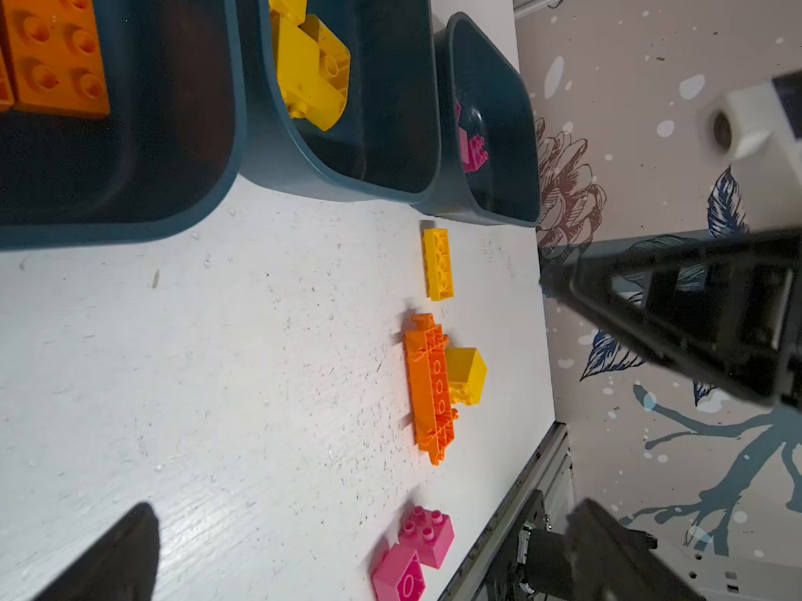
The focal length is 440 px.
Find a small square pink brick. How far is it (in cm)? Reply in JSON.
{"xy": [427, 535], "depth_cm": 33.3}
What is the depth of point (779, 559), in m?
0.627
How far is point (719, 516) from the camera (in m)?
0.664
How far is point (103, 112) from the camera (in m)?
0.180
